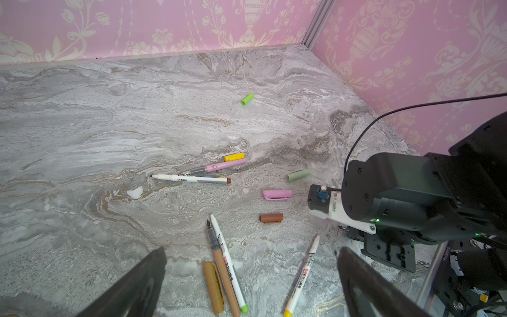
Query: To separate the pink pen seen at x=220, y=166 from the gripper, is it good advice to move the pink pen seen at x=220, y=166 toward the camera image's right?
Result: no
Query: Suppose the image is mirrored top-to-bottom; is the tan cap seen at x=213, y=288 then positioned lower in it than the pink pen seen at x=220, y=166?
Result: no
